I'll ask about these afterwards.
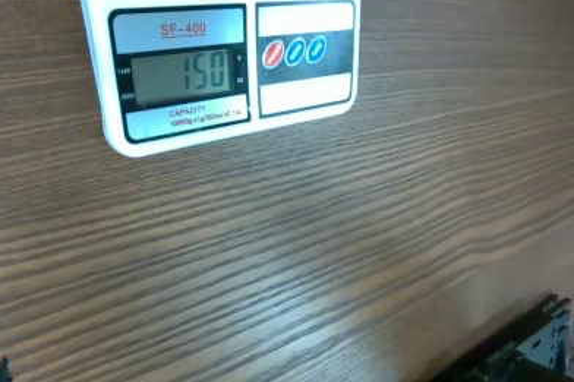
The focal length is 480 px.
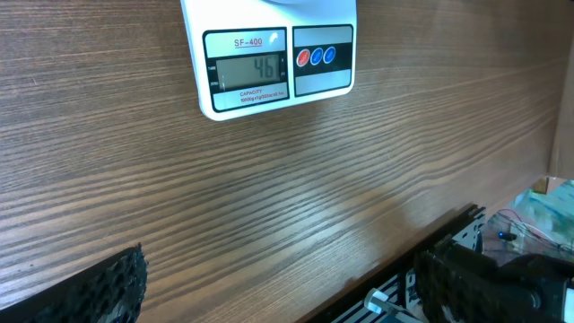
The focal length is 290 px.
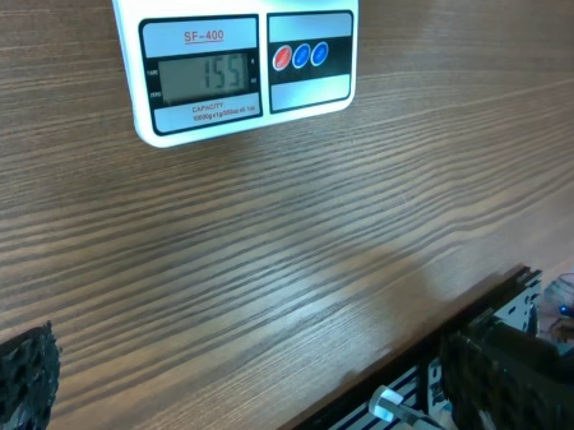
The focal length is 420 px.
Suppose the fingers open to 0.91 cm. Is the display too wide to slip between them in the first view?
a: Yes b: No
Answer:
a
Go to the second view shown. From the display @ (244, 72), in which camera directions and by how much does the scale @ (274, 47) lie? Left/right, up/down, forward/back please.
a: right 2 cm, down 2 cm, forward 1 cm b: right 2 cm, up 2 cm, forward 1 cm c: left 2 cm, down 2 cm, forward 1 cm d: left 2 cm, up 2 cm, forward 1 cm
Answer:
b
